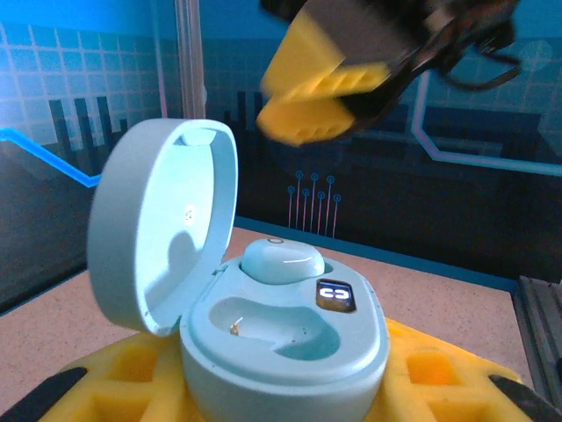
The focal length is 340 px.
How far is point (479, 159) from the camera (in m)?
0.598
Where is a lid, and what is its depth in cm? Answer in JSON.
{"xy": [162, 214], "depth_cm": 7.1}
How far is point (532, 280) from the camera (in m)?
0.612
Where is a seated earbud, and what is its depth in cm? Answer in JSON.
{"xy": [274, 261], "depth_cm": 8.2}
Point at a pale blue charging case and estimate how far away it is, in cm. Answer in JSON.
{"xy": [295, 351], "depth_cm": 6.2}
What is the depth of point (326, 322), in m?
0.065
